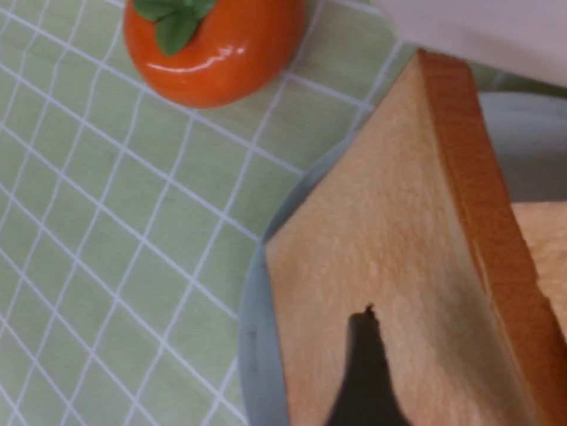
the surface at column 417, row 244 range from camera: 13 cm
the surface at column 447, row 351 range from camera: 12 cm
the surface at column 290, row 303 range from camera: 21 cm
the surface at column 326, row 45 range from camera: 27 cm
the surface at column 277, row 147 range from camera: 28 cm
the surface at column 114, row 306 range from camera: 33 cm
